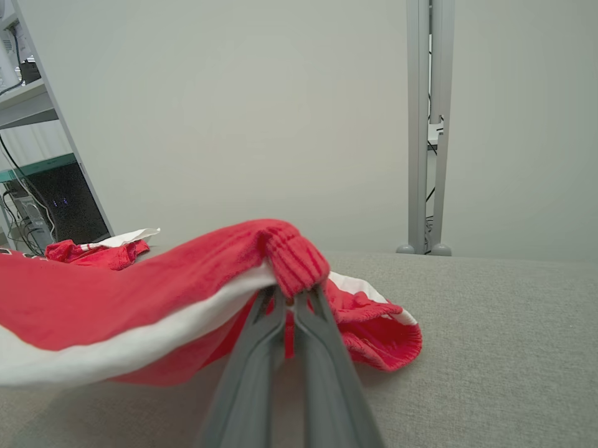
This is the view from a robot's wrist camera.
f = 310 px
Question: How far away does pixel 315,361 sit from the point where this was shot? Use centimetres. No need to be exact. Tell me briefly.
Answer: The image puts pixel 315,361 at a depth of 6cm.

Question: Distance of pixel 516,310 from the lens? Use centimetres. No need to be exact. Use a full sentence.
Answer: Seen from the camera, pixel 516,310 lies at a depth of 27cm.

Question: How far does the camera sit from pixel 542,183? Use centimetres. No need to be exact. Tell me briefly.
Answer: The image puts pixel 542,183 at a depth of 56cm.

Question: How do pixel 506,35 and pixel 512,238 compare, which is closer to the camera? Use a full sentence.
Answer: Of pixel 506,35 and pixel 512,238, nearest the camera position is pixel 506,35.

Question: How far off is pixel 568,139 from whoever took this picture? Use centimetres. No need to be exact. Tell me briefly.
Answer: The z-distance from the camera to pixel 568,139 is 52cm.

